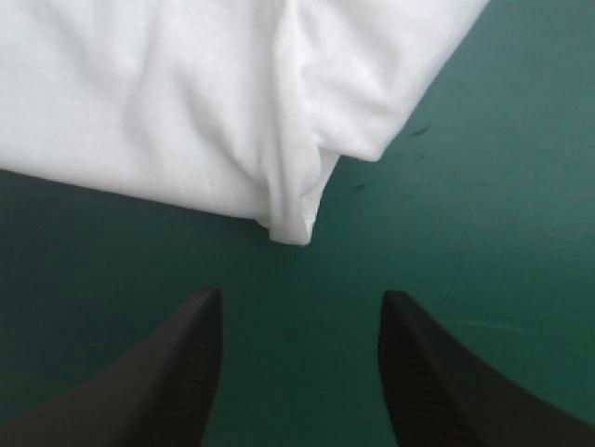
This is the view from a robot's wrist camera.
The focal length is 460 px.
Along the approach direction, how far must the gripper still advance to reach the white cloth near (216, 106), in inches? Roughly 2.6 inches ahead of the tips.
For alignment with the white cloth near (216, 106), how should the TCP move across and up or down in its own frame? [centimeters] To line the gripper up with the white cloth near (216, 106) in its own frame, it should move 3.1 centimeters left and 4.7 centimeters up.
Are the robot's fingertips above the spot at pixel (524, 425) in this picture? Yes.
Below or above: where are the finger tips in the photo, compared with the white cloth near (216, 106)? The finger tips appear below the white cloth near (216, 106) in the photo.
